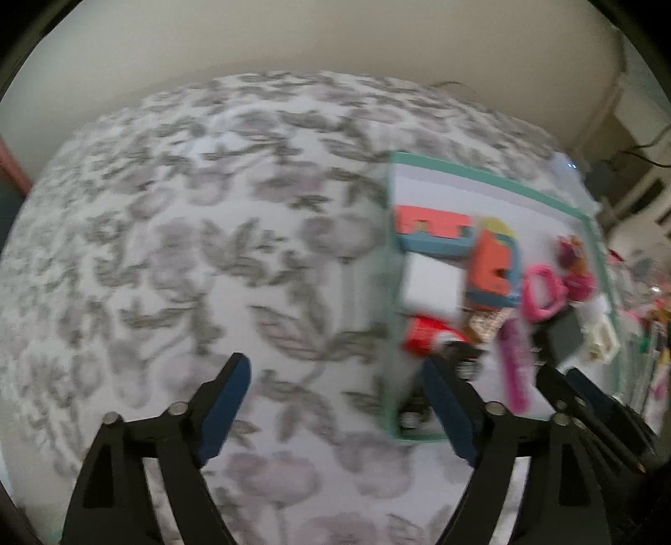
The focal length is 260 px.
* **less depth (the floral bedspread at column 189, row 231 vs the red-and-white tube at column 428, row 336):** The red-and-white tube.
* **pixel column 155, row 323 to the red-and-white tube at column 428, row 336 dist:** 21.1 cm.
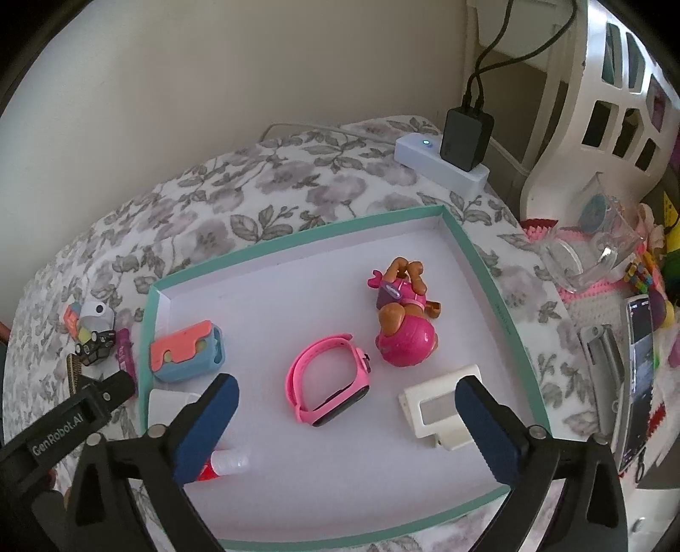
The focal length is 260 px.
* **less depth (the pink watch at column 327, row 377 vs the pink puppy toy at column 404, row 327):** The pink puppy toy.
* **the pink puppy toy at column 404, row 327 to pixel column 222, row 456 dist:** 15.7 cm.
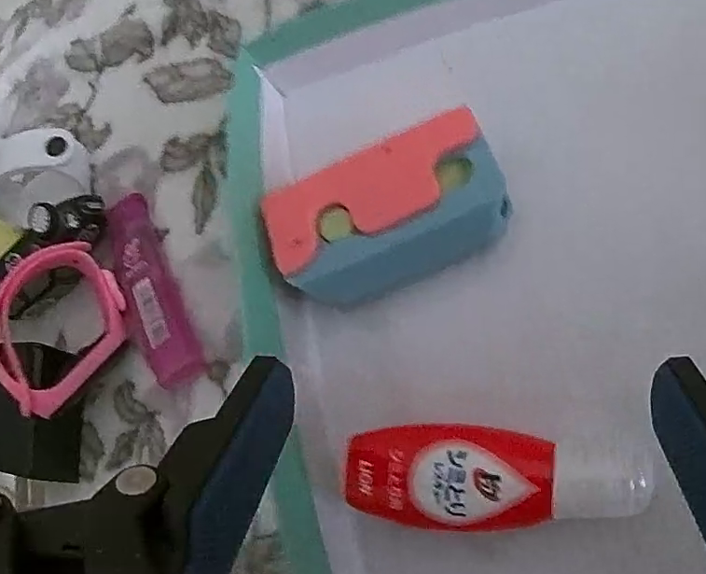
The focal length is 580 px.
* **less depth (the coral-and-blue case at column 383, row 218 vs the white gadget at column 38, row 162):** The coral-and-blue case.
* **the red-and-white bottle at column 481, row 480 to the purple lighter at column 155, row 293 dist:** 12.9 cm.
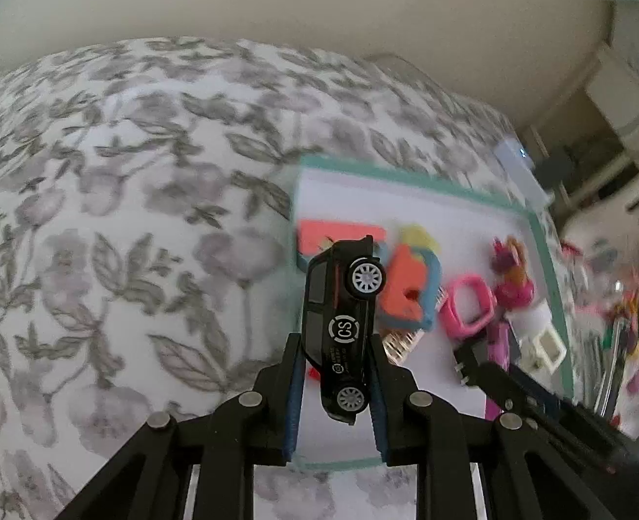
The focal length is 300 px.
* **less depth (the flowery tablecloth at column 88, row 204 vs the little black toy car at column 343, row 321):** The little black toy car.
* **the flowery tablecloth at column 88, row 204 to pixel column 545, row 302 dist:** 41.7 cm.
